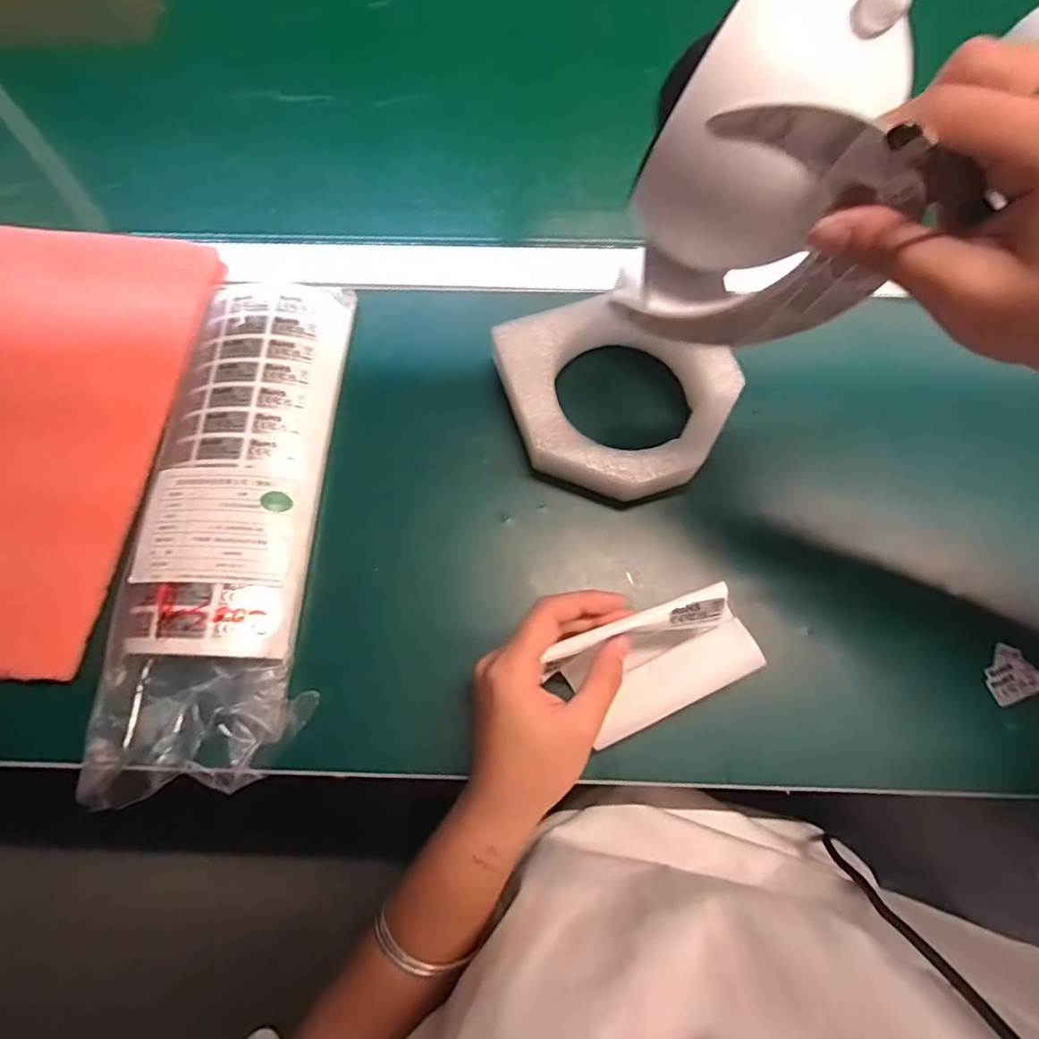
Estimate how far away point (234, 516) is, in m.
0.346
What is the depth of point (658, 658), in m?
0.282
